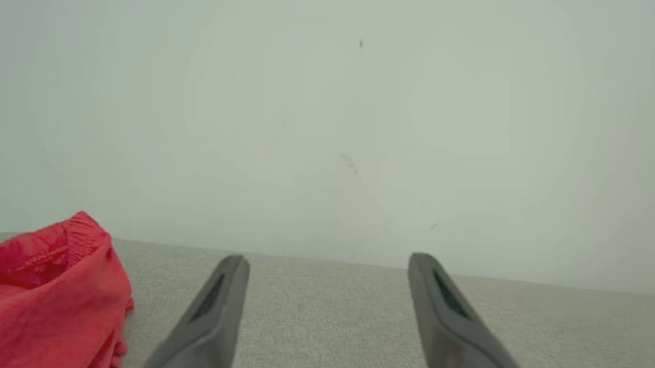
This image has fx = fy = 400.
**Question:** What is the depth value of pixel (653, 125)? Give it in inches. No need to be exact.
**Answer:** Depth: 25 in.

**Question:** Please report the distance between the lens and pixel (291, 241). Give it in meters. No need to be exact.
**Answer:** The depth is 0.61 m.

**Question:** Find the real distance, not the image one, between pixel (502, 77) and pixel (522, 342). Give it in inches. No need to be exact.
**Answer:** They're about 15 in apart.

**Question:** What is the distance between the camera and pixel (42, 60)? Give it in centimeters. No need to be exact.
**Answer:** Its depth is about 49 cm.

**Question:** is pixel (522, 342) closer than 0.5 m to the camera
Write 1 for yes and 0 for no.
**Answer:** 1

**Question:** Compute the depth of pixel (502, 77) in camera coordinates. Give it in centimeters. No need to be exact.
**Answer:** 57 cm or so.

